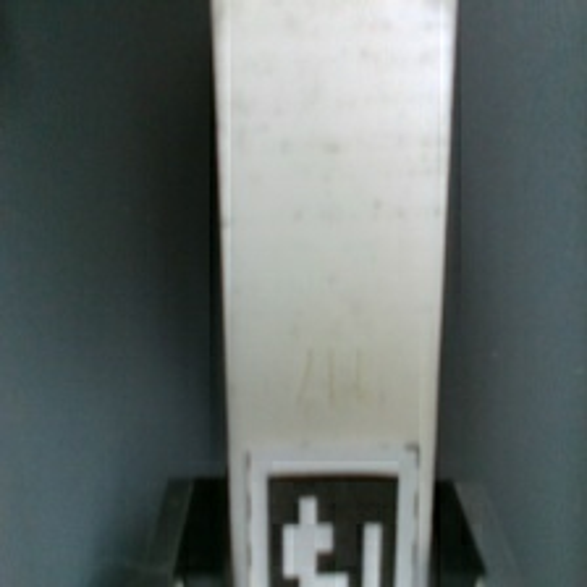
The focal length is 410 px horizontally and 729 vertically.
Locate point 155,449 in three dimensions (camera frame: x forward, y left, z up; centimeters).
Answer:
(9.7, 3.3, -2.1)

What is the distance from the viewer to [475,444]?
9.8 centimetres

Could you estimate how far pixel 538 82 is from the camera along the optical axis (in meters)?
0.085

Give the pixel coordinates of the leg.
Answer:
[328,234]

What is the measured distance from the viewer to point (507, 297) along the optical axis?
3.63 inches

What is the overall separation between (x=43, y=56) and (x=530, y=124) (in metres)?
0.100

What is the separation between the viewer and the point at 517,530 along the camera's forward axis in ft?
0.334

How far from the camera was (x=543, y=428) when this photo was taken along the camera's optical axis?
9.7cm

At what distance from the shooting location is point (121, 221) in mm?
89

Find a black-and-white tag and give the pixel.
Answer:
[328,538]

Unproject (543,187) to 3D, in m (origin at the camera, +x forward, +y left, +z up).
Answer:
(0.088, -0.052, 0.012)

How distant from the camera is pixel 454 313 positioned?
0.093 metres

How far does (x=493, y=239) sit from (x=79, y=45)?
0.089 m

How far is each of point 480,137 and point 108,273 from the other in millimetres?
81

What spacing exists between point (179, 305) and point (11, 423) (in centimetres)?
4.3

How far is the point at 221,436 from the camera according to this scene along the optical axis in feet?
0.318
